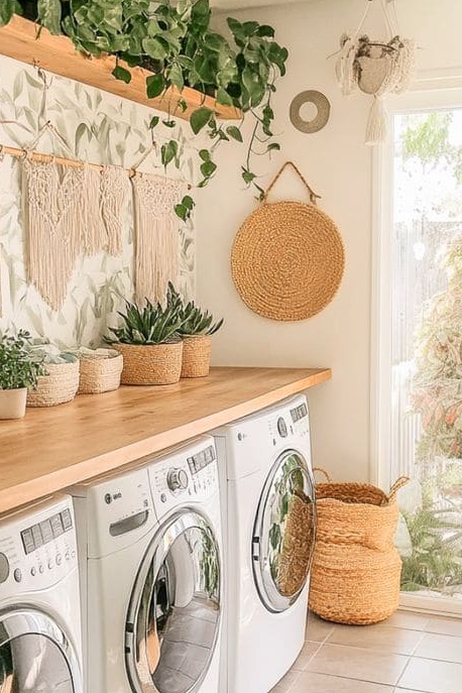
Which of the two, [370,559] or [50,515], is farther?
[370,559]

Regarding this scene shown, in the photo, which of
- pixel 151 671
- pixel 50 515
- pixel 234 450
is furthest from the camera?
pixel 234 450

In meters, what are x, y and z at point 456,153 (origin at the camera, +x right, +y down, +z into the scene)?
(0.85, -0.73, 3.69)

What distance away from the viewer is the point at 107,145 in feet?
10.9

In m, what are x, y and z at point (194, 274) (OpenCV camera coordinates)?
(-0.16, -0.30, 4.05)

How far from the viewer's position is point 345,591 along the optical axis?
3.60 metres

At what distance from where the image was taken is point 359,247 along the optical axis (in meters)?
3.81

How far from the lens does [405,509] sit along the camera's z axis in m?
3.86

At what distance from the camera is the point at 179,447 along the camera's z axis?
8.11ft

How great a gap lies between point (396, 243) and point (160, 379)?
116cm

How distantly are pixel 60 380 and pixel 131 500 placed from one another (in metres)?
0.73

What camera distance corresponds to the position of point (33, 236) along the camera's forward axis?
2872mm

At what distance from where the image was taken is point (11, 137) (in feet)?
9.17

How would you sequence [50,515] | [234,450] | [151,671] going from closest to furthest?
[50,515]
[151,671]
[234,450]

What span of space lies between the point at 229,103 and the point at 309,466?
1.37 m

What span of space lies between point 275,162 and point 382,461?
1.28 m

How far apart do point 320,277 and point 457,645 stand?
4.92 ft

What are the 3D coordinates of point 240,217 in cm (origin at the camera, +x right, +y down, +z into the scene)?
(4, -54, 400)

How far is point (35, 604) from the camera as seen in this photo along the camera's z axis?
1.71 meters

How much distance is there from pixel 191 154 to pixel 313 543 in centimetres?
168

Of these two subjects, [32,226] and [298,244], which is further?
[298,244]

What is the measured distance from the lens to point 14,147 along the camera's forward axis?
2.80 m

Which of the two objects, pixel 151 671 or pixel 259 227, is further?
pixel 259 227
